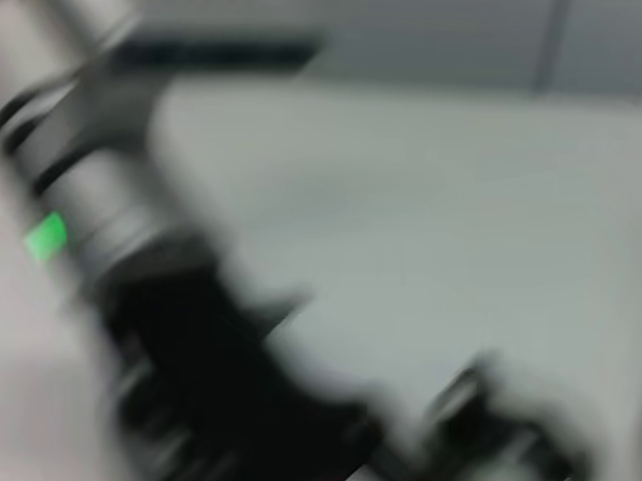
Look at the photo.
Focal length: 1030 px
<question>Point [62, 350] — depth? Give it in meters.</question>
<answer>0.511 meters</answer>
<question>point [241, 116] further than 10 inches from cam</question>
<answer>yes</answer>
